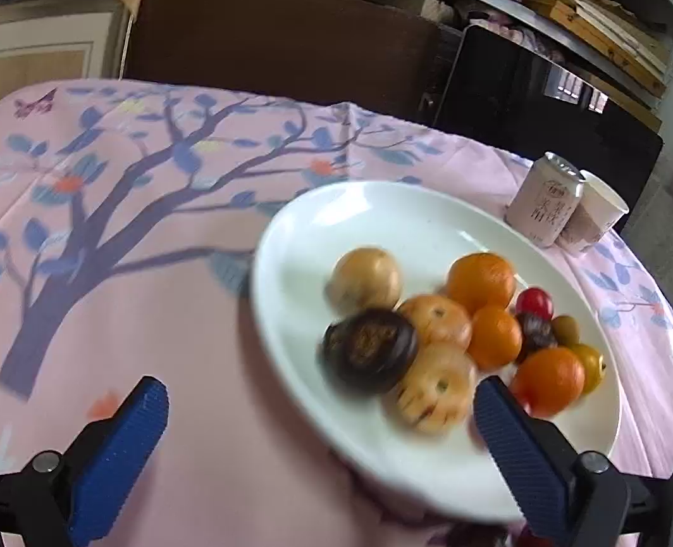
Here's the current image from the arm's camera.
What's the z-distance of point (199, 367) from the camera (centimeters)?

18.0

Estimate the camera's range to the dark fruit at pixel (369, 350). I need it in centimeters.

17.7

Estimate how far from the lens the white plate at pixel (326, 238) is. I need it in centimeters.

25.9

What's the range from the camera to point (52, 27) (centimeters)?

66.6

